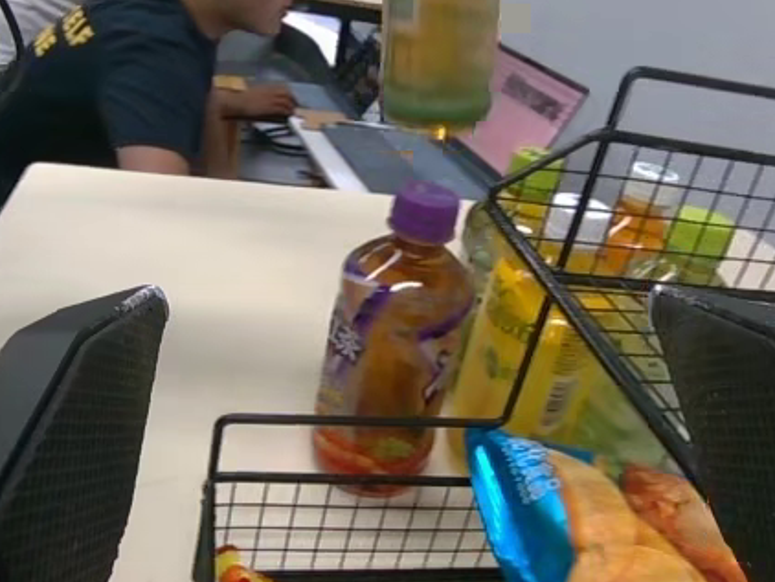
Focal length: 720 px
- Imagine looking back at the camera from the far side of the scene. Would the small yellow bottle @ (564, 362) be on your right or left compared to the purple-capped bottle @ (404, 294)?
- left
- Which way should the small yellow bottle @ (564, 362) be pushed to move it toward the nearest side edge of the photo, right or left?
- right
